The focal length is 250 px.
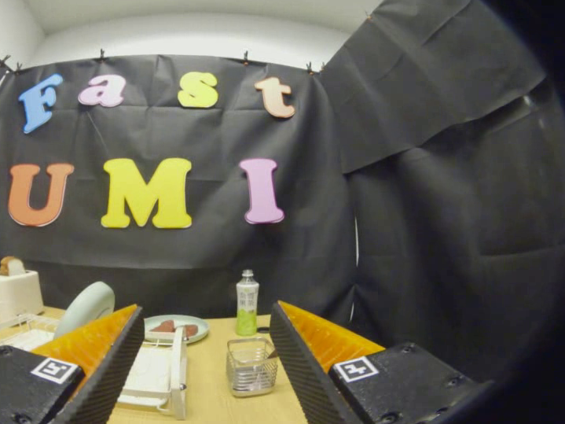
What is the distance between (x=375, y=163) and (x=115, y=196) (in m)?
1.046

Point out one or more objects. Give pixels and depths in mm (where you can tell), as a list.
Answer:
- green bottle (246, 304): 616 mm
- white toaster (10, 293): 323 mm
- white dish rack (159, 382): 293 mm
- small wire basket (251, 366)
- pale green plate (86, 307)

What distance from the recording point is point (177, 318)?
0.665 m

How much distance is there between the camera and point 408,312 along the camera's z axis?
77.3 cm

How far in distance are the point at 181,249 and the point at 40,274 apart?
23.95 inches

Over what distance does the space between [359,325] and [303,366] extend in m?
1.109

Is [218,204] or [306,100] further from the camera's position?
[306,100]

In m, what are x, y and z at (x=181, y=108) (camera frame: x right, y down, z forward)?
(-0.416, -0.532, 0.967)

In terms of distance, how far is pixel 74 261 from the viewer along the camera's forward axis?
2.250ft

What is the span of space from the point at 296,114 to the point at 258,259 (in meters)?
0.787

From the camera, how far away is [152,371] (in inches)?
12.80

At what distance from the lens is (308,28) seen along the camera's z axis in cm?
142.0

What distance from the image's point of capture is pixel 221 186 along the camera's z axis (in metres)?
0.975

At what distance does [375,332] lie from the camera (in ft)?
2.971

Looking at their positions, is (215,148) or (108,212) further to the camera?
(215,148)

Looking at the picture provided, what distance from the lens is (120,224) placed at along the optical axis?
795 mm

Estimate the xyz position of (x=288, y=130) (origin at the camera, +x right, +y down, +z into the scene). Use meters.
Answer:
(0.042, -0.422, 1.108)

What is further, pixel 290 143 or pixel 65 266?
pixel 290 143
